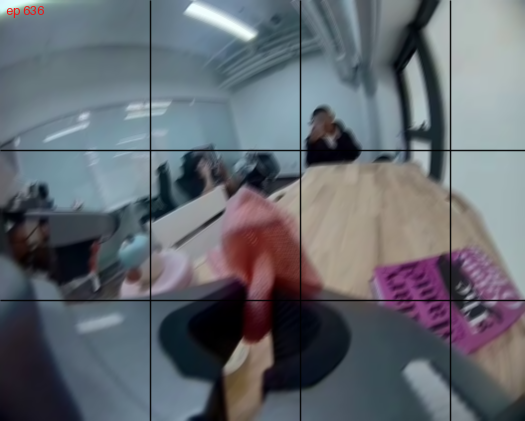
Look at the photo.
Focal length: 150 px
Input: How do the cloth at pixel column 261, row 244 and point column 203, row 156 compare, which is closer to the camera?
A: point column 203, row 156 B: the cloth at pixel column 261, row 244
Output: B
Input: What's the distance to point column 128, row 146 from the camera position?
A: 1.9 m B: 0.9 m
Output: A
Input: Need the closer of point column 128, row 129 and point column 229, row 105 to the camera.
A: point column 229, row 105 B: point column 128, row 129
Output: B
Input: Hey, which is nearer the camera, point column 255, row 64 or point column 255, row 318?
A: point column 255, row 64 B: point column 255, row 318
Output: B
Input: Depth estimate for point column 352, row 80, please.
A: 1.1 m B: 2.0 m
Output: B
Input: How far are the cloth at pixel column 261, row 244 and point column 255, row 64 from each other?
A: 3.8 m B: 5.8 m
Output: A
